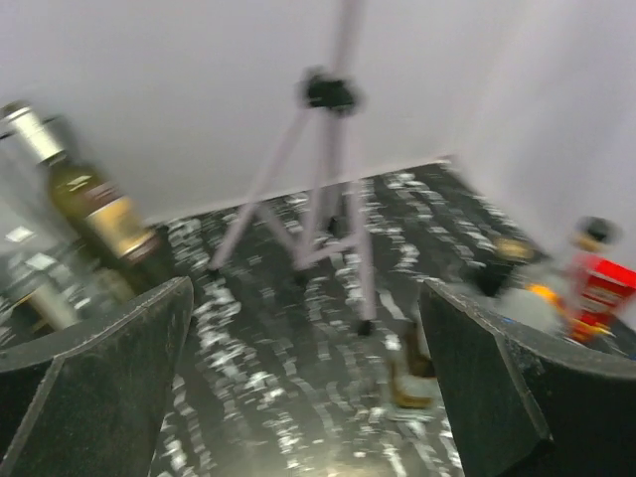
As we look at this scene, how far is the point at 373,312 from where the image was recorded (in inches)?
22.66

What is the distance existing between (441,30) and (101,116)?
55.6 centimetres

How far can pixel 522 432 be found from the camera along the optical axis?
0.078 metres

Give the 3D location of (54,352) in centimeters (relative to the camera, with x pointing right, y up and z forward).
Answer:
(-5.1, -2.2, 7.6)

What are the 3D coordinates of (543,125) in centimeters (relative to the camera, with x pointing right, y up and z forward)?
(42.2, 21.0, 69.8)

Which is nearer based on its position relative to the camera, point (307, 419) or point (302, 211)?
point (307, 419)

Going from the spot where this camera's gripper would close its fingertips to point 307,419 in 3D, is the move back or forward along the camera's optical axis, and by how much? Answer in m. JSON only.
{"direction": "forward", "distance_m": 0.306}

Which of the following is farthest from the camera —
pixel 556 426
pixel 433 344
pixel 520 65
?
pixel 520 65

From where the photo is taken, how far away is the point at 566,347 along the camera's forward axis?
0.276 ft

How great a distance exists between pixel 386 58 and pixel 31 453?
0.698 metres

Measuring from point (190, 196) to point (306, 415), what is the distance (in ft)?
1.301

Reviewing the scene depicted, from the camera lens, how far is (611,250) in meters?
0.637

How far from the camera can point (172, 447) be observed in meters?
0.417

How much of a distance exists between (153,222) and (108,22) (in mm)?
299

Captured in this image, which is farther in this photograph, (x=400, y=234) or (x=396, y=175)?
(x=396, y=175)

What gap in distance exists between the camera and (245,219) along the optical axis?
0.506m

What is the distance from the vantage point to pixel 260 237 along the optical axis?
2.144 feet

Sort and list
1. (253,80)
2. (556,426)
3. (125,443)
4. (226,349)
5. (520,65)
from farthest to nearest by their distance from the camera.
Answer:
(520,65) → (253,80) → (226,349) → (125,443) → (556,426)

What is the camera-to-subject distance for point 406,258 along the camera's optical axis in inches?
26.08

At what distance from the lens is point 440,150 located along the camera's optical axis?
88.2 centimetres

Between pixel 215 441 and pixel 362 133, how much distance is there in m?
0.568

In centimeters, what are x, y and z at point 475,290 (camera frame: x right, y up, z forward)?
(13.6, -4.0, 32.0)

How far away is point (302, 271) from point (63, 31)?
0.428m

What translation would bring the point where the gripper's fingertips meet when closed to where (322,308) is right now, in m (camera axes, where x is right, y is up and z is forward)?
(0.019, -0.079, 0.420)

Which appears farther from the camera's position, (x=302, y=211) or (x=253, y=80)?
(x=302, y=211)

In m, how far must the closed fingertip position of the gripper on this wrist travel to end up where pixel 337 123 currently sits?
0.300

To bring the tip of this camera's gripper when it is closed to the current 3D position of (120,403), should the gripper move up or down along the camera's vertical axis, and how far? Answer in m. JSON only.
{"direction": "down", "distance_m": 0.021}
